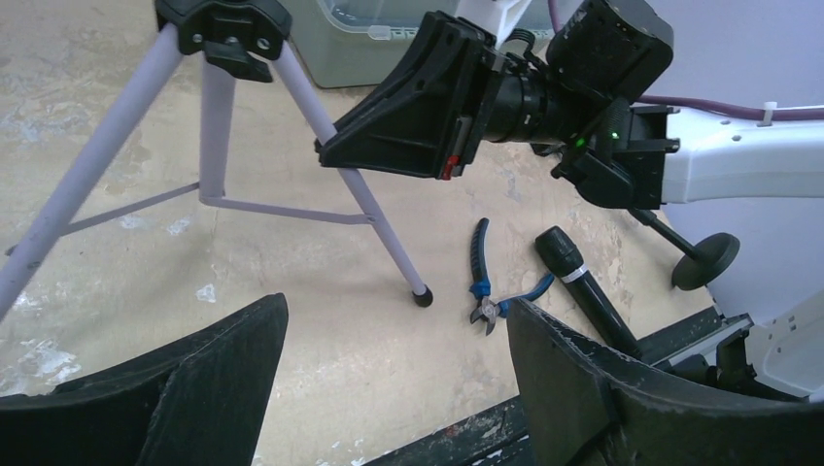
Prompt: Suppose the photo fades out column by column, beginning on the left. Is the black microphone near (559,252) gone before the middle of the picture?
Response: no

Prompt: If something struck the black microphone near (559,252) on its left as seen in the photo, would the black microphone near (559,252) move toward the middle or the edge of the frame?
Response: the edge

